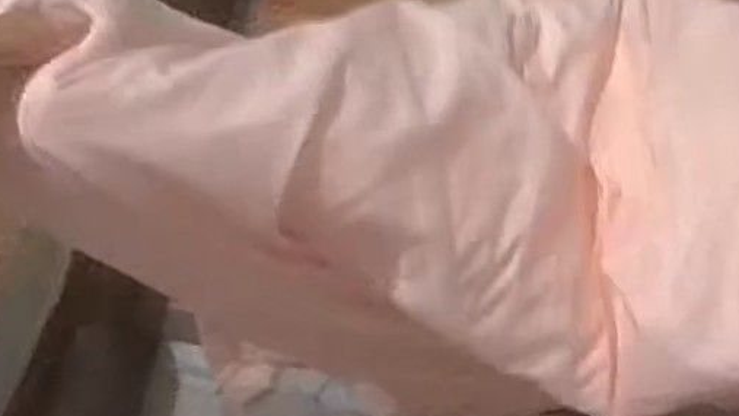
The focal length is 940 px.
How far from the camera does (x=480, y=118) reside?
0.475 m

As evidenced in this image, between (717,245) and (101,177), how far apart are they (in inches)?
12.91

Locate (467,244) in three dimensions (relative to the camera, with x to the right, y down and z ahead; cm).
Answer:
(5.1, 1.8, 47.3)

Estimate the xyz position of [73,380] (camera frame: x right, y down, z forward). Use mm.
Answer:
(-373, 222, 1289)

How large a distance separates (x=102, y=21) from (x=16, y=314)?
709 mm

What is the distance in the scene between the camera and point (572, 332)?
21.32 inches

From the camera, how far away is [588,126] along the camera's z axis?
0.588 metres

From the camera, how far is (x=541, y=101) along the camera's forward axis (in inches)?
22.13

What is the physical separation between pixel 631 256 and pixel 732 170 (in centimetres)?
7.9

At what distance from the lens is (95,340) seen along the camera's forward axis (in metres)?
1.257

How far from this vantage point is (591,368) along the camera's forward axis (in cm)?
55.9

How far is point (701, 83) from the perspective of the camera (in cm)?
56.0

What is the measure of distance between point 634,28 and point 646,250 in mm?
156

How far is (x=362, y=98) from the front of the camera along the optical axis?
1.394 ft

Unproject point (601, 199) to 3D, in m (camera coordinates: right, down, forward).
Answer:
(0.146, -0.006, 0.572)

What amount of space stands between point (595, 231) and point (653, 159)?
0.057m

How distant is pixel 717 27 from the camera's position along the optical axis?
1.936 ft
